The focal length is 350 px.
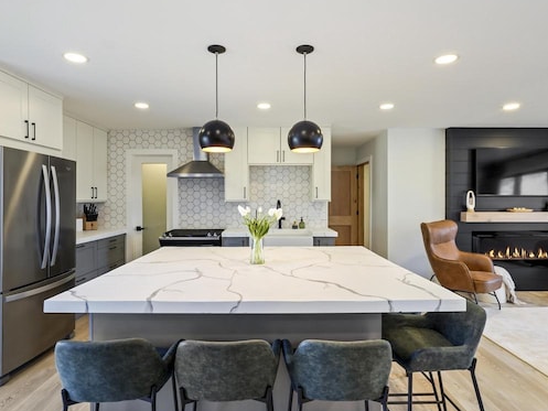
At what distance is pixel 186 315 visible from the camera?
1.80 meters

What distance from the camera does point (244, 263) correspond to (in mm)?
2375

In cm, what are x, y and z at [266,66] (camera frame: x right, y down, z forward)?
(-6, -108, 269)

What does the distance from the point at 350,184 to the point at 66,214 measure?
17.7 ft

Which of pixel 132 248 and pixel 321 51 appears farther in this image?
pixel 132 248

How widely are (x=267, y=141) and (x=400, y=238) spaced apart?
8.15 feet

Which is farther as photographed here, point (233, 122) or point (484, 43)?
point (233, 122)

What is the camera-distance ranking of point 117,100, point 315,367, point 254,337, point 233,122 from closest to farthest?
point 315,367, point 254,337, point 117,100, point 233,122

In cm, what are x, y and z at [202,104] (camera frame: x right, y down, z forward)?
(-78, -110, 375)

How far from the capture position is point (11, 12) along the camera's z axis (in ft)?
6.29

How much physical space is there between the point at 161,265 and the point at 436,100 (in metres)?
3.22

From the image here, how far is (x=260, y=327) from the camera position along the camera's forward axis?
5.96 ft

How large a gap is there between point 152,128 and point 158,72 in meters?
2.36

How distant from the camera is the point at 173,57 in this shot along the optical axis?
2.53 metres

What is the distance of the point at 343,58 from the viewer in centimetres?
256

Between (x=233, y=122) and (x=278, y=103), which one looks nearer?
(x=278, y=103)

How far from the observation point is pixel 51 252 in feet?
9.69

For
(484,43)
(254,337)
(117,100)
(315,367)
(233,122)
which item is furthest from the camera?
(233,122)

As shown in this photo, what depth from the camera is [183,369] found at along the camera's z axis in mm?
1400

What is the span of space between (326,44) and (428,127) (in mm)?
3396

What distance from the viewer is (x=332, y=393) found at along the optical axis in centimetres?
141

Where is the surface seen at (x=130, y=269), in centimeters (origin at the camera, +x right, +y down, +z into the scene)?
(-89, 40, 215)

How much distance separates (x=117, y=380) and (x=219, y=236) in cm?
325
